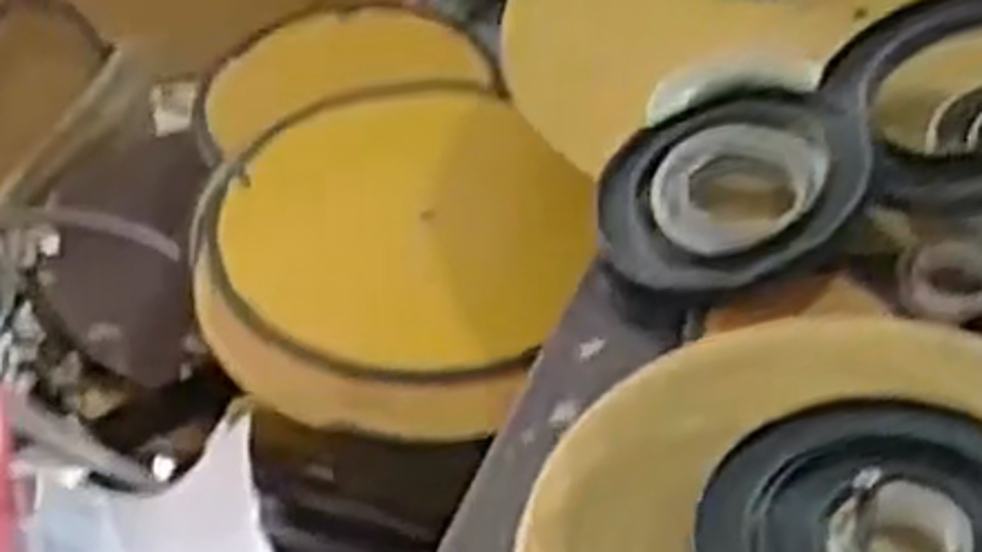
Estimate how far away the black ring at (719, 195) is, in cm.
87.4
